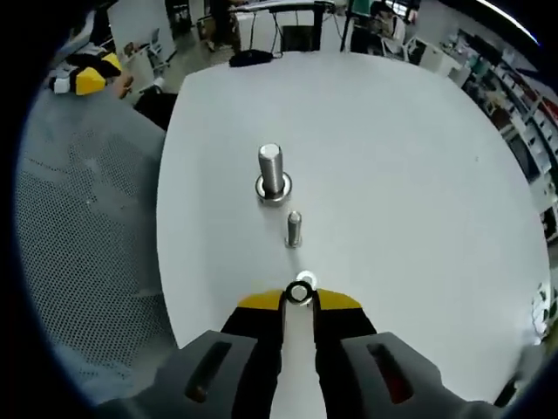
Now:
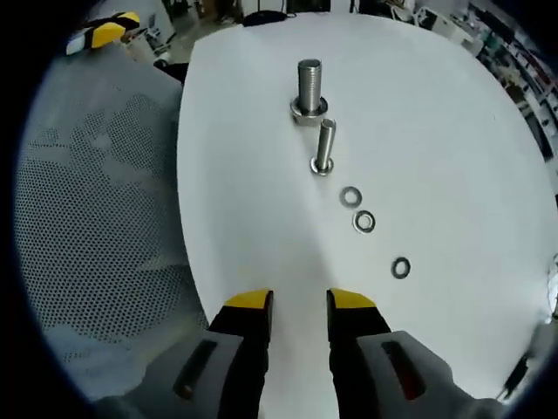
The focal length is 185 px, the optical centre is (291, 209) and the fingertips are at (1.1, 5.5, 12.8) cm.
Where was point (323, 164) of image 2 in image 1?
[294, 241]
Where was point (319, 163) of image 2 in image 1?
[290, 240]
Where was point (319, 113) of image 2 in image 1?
[283, 195]
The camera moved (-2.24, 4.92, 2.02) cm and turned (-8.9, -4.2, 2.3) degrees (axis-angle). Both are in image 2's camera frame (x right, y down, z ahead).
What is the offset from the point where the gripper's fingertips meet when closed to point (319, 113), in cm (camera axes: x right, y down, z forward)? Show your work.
In image 1: (283, 195)
Lens distortion: too large to triangulate
Estimated depth ≈ 15.7 cm
Right of the camera ≈ 2.7 cm
Down from the camera ≈ -9.1 cm
From the fingertips = (right, down, depth) - fingertips = (2.7, -9.1, 15.7) - (1.1, 5.5, 12.8) = (1.6, -14.6, 2.9) cm
Would closing now pinch that exact spot? no
